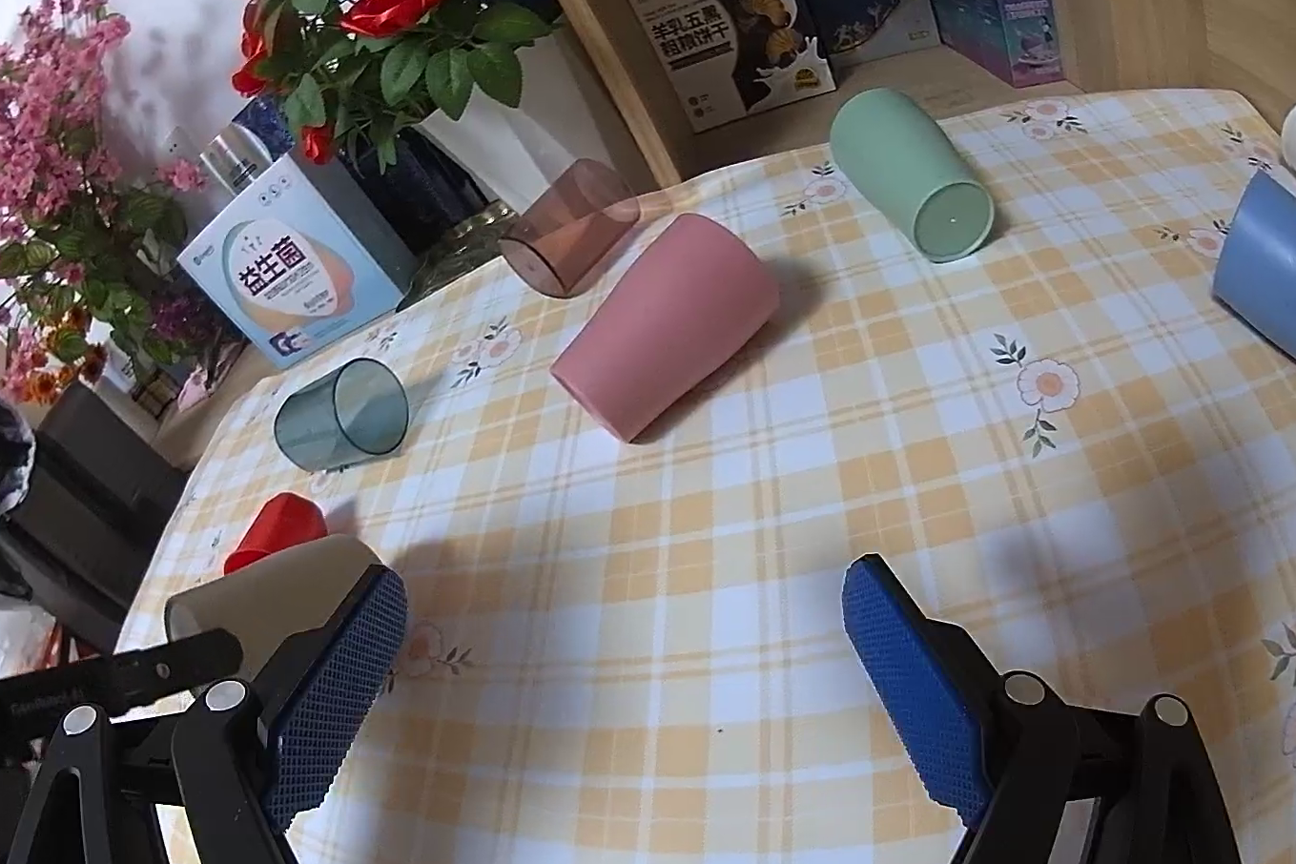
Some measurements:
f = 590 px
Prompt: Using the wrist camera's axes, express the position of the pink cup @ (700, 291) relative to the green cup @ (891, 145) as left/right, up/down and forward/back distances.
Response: left by 113 mm, then down by 92 mm, then back by 9 mm

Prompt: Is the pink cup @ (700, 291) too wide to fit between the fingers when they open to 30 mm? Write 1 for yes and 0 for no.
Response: 1

